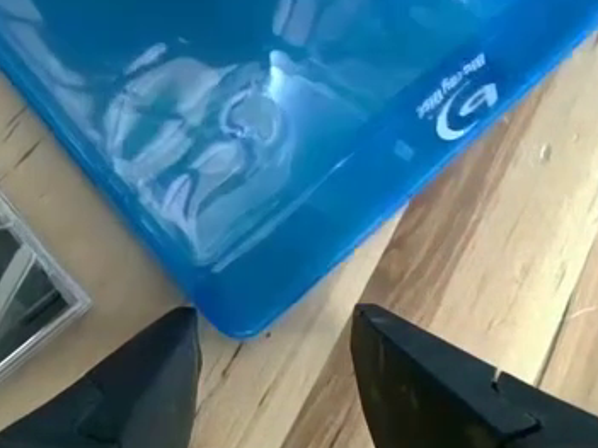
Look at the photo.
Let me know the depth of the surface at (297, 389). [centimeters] Around 10.8 cm.
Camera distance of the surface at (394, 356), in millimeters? Somewhere near 86 mm.
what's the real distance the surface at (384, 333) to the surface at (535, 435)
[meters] Straight line: 0.033 m.
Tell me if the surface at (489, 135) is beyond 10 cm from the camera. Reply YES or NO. YES
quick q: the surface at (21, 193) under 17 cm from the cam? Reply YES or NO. YES
